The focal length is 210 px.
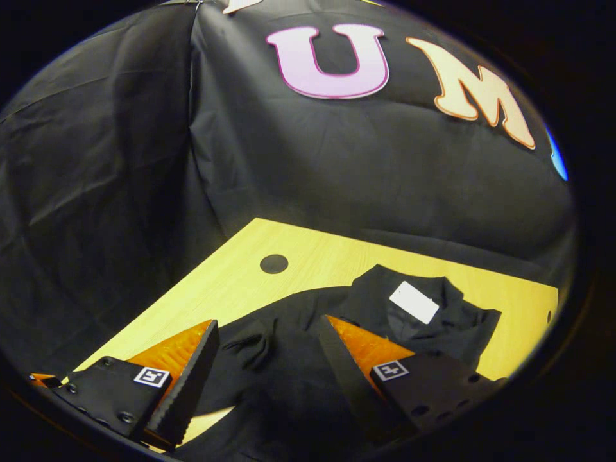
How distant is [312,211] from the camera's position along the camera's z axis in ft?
2.036

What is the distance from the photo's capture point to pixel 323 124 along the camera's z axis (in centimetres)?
47.5

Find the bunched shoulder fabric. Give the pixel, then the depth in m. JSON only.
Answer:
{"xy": [248, 346], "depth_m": 0.220}

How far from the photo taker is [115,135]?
40.0 centimetres

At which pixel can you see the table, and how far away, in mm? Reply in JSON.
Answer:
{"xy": [306, 256], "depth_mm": 389}

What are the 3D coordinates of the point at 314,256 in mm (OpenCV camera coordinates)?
(14, 53, 390)

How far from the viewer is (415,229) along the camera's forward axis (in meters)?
0.526

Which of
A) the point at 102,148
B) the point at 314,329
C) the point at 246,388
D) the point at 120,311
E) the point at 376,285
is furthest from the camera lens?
the point at 120,311

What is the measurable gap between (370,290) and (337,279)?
0.059 meters

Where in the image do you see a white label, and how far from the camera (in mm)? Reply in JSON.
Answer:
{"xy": [414, 301], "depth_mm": 288}

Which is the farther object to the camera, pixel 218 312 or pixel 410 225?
pixel 410 225

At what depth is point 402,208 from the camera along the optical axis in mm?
514

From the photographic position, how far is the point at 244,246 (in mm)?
409

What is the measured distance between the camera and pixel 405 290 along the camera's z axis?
308mm

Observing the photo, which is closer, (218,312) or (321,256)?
(218,312)

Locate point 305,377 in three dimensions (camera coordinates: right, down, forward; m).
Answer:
(0.009, 0.186, 0.186)

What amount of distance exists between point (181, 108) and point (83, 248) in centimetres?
63.6

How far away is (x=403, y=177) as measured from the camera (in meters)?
0.473

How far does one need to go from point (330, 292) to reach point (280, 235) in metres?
0.195

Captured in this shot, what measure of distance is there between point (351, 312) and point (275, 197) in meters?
0.464
